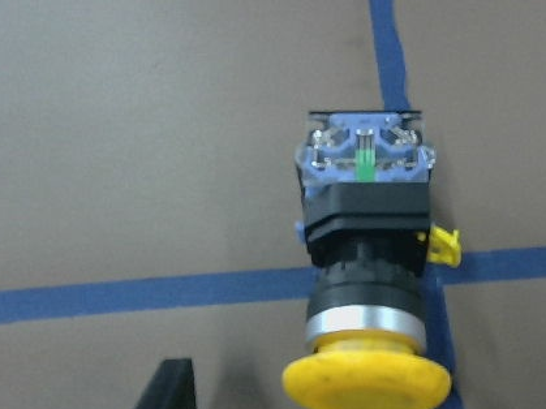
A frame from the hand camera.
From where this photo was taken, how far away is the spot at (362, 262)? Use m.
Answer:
About 0.148 meters.
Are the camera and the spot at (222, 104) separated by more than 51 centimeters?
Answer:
No.
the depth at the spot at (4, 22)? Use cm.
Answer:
About 24.5 centimeters.
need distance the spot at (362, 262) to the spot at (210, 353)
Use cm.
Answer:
About 5.3 centimeters.
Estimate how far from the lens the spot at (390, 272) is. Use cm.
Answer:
About 14.5 centimeters.
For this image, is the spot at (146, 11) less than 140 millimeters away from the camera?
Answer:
No.
